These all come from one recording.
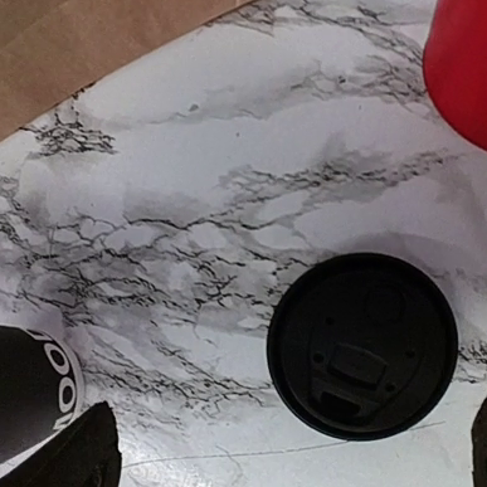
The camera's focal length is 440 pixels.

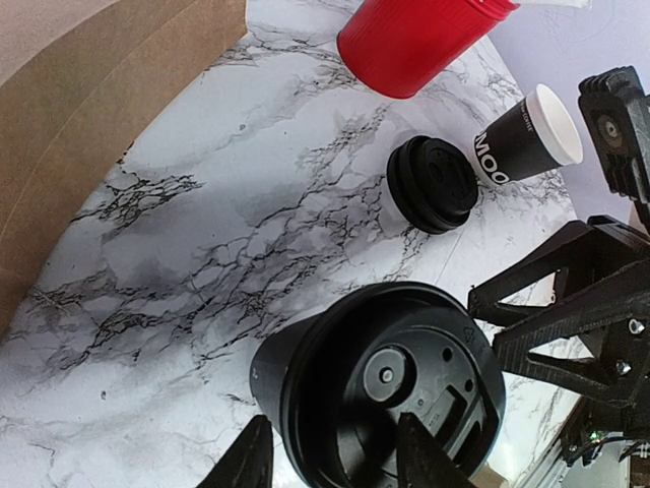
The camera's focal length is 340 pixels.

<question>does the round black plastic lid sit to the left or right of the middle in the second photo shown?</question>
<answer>Right.</answer>
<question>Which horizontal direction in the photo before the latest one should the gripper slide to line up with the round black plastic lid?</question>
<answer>Right.</answer>
